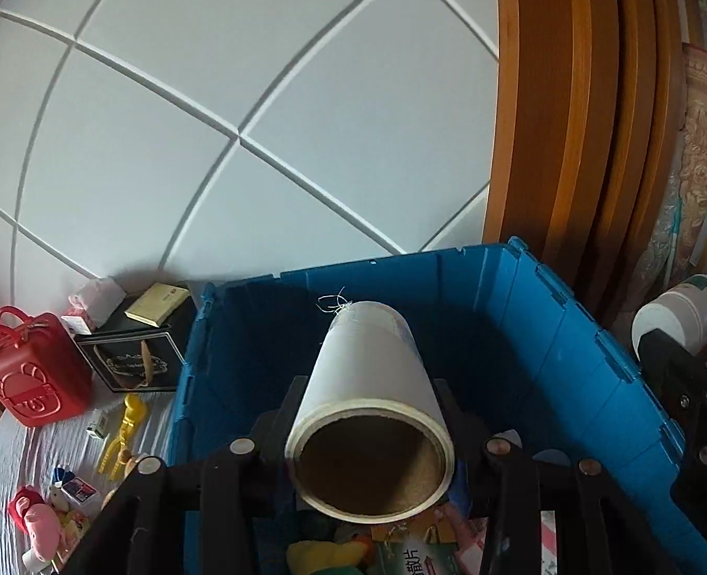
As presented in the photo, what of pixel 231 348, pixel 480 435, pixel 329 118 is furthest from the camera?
pixel 329 118

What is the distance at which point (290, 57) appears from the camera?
40.1 centimetres

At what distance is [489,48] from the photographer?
16.46 inches

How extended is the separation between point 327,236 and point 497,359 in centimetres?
37.1

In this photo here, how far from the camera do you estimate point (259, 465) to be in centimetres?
7.6

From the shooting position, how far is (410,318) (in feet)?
1.41

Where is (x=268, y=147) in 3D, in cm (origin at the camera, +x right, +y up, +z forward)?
(-14.2, 23.3, 48.4)

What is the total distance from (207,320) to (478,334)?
380 mm

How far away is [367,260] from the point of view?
0.39 metres

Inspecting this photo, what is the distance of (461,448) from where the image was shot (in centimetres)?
8.2

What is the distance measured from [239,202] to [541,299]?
0.50 meters

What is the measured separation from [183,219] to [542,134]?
64.4 centimetres

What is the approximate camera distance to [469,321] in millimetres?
456

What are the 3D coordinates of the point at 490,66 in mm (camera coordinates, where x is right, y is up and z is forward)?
(240, 403, 437)

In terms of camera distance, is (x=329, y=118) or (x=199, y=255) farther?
(x=199, y=255)

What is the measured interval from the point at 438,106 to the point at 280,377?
515 mm

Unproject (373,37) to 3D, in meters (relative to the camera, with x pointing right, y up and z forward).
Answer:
(0.027, 0.402, 0.397)

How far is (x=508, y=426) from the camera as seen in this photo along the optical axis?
0.40 meters

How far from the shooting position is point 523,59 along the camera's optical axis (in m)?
0.34

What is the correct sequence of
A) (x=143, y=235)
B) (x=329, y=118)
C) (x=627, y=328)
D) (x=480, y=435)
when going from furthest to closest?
(x=627, y=328)
(x=143, y=235)
(x=329, y=118)
(x=480, y=435)

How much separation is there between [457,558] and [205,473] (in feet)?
0.98
